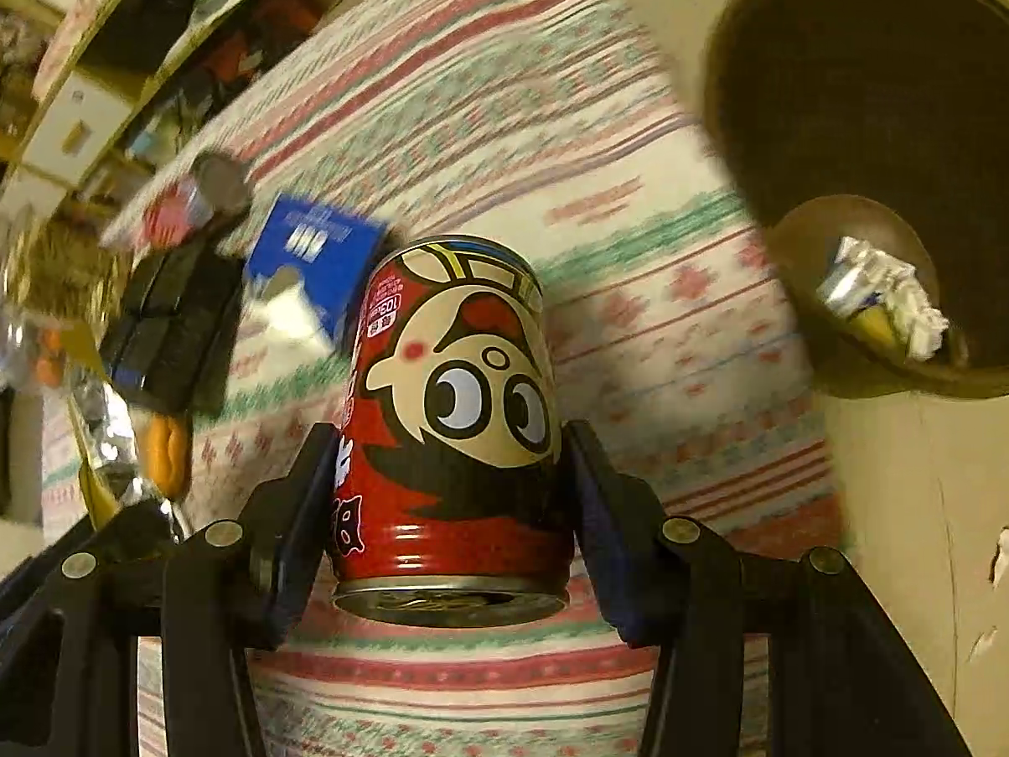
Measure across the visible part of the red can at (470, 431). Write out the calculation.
Real size ≈ 4.4 cm
Endpoints: (342, 431), (559, 431)
Size in pixels = 559 - 342 = 217 px
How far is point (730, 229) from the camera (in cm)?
17.1
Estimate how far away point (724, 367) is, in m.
0.159
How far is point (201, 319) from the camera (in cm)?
27.9
